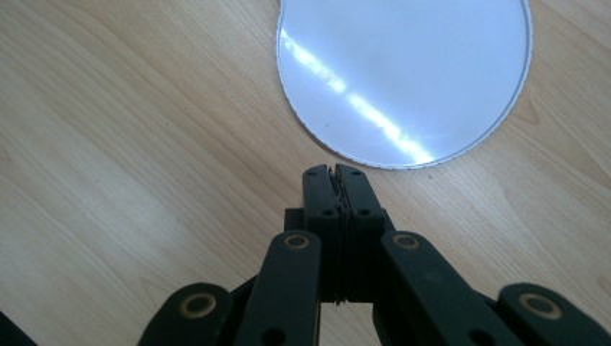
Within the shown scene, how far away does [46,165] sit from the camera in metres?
0.242

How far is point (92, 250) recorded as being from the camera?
0.243m

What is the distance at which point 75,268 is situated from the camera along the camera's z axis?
0.244 meters

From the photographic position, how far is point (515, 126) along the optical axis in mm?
220

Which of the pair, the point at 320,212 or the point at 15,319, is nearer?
the point at 320,212

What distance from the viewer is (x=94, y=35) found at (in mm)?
234

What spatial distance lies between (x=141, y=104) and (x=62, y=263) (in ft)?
0.462

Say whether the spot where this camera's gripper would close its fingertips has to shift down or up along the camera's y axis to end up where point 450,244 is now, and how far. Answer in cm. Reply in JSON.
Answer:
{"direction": "down", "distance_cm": 4.5}

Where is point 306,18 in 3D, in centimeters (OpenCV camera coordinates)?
(0.1, -10.6, 21.5)

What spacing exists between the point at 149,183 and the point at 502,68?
10.39 inches

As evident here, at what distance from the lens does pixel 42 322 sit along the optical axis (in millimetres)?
248

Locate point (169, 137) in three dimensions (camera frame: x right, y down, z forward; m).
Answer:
(-0.102, -0.026, 0.234)

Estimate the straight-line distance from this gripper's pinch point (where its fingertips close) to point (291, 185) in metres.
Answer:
0.120

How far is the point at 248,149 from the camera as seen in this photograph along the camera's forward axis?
23.1 centimetres

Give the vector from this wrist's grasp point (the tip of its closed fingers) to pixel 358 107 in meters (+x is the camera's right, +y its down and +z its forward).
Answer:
(0.028, -0.051, 0.102)

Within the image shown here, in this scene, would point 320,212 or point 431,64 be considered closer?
point 320,212

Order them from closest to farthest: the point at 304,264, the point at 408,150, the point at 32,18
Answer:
the point at 304,264, the point at 408,150, the point at 32,18

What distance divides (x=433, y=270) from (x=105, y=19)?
27.9cm

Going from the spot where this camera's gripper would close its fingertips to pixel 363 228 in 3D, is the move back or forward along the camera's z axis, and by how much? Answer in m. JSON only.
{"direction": "back", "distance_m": 0.032}

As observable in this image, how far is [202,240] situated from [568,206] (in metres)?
0.266

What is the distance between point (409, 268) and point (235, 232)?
0.190 metres

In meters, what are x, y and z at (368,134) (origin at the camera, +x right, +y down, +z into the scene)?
(0.043, -0.026, 0.213)

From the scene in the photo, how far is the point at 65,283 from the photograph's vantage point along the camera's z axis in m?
0.246

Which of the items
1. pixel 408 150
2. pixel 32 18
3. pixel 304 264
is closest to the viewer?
pixel 304 264

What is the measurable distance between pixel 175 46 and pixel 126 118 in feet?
0.215

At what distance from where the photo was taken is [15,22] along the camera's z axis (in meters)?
0.237

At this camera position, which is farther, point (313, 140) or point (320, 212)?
point (313, 140)
